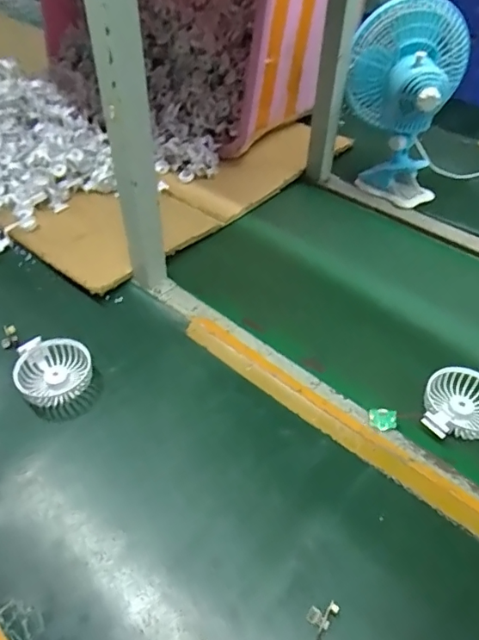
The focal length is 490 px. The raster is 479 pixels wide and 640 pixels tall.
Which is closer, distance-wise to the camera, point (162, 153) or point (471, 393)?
point (471, 393)

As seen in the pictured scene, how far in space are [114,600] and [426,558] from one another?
0.30 m

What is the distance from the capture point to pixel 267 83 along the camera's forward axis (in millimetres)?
919

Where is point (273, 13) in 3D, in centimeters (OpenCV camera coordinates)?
(5.8, -52.1, 83.1)

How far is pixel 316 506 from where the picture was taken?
19.65 inches

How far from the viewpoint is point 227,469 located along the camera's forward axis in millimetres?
538

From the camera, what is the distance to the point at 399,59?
0.81 meters

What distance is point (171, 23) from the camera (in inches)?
40.43

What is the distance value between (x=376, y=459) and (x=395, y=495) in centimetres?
4.4

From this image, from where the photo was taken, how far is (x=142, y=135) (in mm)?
576

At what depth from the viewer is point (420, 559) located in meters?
0.46

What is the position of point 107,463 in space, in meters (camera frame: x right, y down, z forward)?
(-0.149, 0.161, 0.546)

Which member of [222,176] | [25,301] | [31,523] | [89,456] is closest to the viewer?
[31,523]

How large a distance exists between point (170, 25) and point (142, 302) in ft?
2.20

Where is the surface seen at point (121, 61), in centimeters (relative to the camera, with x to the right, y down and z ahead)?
(-12.3, -26.8, 50.9)

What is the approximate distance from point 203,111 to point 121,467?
0.74 m

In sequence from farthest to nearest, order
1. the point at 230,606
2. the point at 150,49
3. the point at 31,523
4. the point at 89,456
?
the point at 150,49, the point at 89,456, the point at 31,523, the point at 230,606

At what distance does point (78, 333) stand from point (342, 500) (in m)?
0.41

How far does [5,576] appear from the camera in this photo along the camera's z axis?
0.46 meters

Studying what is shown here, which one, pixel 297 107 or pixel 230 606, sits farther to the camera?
pixel 297 107

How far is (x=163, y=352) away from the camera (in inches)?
25.59

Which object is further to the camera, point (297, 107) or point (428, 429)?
point (297, 107)

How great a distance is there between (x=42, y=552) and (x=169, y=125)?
0.82 m
